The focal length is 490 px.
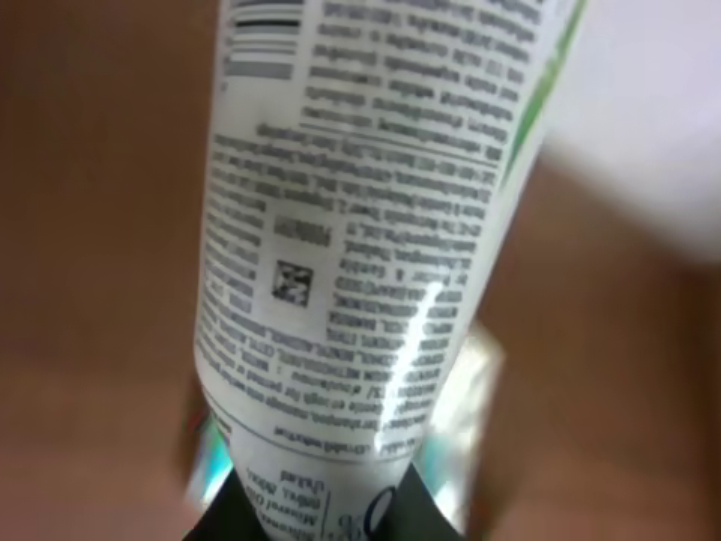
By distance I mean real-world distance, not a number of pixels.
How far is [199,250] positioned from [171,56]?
0.173m

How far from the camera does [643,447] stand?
0.749 meters

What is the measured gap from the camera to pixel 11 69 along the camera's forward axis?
333 mm

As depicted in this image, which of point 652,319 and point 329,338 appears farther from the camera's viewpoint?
point 652,319

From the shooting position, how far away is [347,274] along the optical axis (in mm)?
57

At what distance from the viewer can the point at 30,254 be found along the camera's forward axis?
1.044 ft

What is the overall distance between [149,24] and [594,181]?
0.641 metres

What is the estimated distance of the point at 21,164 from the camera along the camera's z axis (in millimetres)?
326

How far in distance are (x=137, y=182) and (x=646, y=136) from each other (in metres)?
0.616

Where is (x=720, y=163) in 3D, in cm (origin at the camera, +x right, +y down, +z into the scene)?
(47.4, -14.2, 67.2)

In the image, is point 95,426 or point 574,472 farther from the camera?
point 574,472

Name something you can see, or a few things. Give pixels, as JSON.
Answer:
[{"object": "tube", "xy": [356, 226]}, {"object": "barcode", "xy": [263, 35]}]

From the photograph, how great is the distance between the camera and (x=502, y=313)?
0.610 meters

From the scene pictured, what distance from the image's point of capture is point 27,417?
300mm

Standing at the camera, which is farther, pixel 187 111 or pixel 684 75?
pixel 684 75

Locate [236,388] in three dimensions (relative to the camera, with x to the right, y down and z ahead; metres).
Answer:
(-0.016, 0.015, 0.063)

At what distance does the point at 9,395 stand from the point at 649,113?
0.708m

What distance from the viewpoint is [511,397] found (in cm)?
59.1
